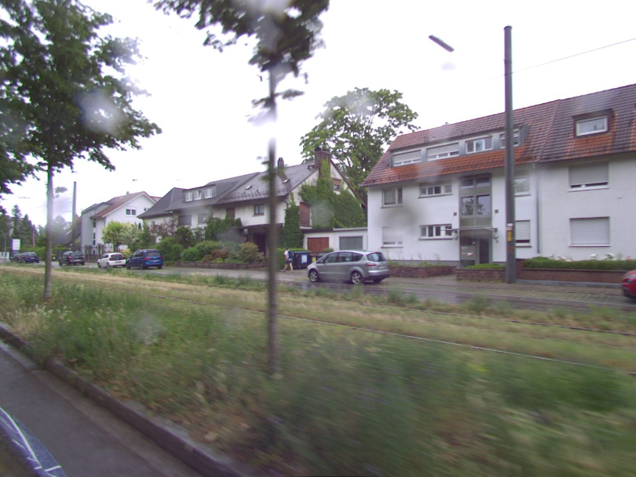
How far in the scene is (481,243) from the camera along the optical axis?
77.9 ft

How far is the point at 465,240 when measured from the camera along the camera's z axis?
25161 mm

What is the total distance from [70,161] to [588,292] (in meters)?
18.3

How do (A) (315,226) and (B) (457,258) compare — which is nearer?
(B) (457,258)

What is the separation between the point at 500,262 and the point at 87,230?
64.4m

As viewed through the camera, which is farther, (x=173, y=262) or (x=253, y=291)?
(x=173, y=262)

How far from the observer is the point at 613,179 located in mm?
19113

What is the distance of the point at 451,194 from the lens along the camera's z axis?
2529cm

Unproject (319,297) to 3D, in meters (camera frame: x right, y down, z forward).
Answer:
(0.06, 2.00, 13.79)

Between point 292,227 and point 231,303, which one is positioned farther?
point 292,227

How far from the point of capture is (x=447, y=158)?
26.5 m

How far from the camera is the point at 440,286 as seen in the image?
17691 millimetres

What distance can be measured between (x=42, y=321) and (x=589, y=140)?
952 inches

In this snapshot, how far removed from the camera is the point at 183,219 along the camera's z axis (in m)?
48.3

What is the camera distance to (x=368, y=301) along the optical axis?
12.1m

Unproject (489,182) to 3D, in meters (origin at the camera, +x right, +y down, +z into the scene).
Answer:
(12.48, -3.95, 28.25)

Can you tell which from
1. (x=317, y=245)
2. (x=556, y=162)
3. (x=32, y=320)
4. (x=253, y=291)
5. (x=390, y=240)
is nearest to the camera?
(x=32, y=320)

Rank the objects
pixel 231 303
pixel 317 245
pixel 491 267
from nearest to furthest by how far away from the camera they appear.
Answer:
pixel 231 303 → pixel 491 267 → pixel 317 245

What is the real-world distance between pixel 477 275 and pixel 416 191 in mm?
9397

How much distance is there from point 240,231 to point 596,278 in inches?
1181

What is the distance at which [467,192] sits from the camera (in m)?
24.3

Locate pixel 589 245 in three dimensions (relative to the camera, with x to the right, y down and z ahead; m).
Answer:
(14.06, 0.35, 19.94)

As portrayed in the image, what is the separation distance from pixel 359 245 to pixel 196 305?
2159 cm
